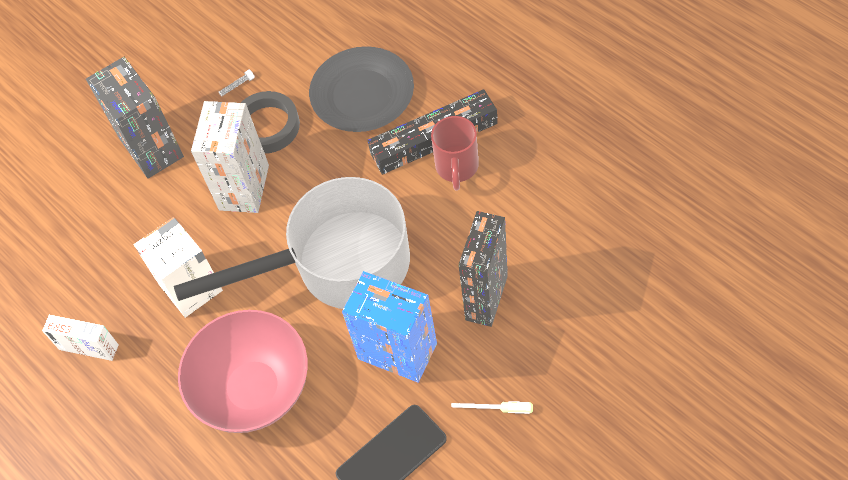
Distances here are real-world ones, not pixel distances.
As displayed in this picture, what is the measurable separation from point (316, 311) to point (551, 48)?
58.7 centimetres

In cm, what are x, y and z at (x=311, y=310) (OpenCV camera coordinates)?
(-16.4, 10.3, 165.1)

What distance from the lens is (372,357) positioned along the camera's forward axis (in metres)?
1.573

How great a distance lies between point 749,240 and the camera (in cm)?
164.6

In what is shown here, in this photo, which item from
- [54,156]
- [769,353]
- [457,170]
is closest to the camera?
[769,353]

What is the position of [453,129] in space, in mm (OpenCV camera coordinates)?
(45, -168, 1726)

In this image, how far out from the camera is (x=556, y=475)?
1.501 metres

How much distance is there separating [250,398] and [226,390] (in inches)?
1.48

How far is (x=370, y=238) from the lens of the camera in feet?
5.568

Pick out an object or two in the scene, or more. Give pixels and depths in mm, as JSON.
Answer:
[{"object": "bowl", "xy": [243, 371], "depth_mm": 1608}, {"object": "box", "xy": [419, 131], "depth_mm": 1740}]

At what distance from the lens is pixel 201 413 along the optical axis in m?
1.544

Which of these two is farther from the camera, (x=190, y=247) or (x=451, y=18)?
(x=451, y=18)

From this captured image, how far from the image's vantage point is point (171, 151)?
5.823 ft

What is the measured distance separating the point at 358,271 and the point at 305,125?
0.285m

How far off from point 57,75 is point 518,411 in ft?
3.196

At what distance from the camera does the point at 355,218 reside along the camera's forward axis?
1.716m

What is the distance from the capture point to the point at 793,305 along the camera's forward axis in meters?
1.591

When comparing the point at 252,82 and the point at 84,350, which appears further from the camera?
the point at 252,82
